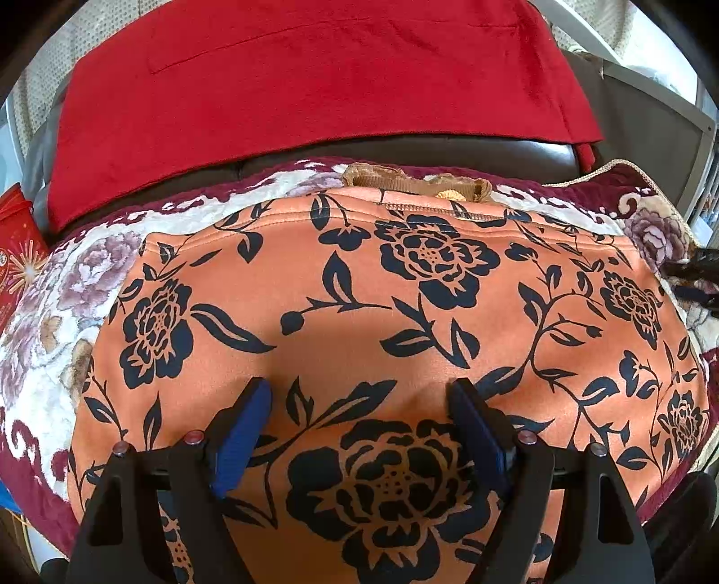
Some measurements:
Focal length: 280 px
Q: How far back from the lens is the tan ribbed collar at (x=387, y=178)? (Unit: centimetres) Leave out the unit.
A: 19.7
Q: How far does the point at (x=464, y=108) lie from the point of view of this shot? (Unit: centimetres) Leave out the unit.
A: 31.2
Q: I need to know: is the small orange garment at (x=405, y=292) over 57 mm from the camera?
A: yep
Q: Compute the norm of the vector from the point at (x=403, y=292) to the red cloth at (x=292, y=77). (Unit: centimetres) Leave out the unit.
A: 38.3
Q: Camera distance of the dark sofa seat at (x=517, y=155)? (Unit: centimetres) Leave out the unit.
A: 33.7
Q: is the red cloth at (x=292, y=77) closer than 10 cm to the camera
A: nope
